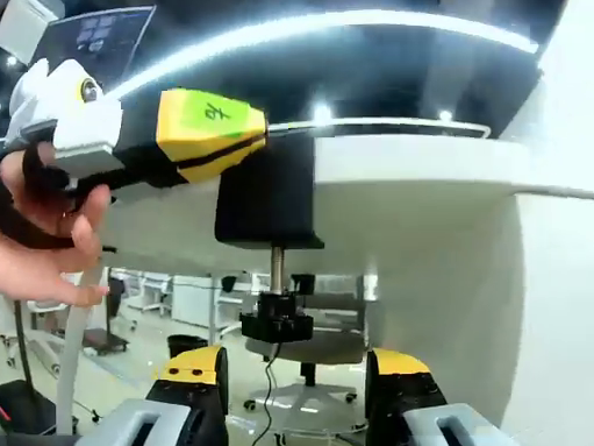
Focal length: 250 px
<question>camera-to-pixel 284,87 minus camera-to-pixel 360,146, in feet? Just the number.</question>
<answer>8.5</answer>
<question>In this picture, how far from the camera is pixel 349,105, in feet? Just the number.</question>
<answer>9.7</answer>
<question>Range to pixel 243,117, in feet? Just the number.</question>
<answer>0.3</answer>
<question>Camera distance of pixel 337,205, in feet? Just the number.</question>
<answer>0.5</answer>
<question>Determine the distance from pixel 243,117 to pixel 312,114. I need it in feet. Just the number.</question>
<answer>11.1</answer>
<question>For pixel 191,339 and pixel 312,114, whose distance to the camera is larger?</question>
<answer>pixel 312,114</answer>
